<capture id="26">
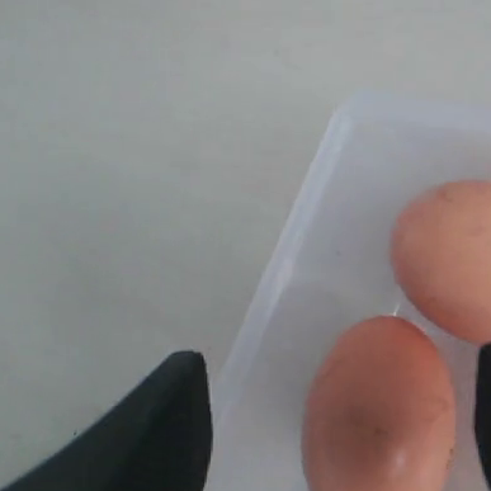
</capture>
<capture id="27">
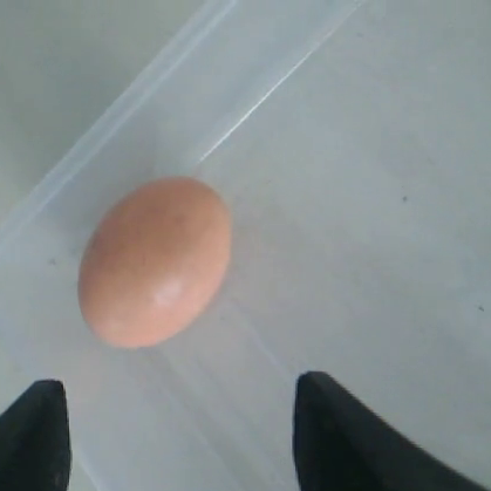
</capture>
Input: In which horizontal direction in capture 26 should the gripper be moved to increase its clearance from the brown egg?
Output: left
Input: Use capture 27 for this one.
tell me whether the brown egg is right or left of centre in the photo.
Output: left
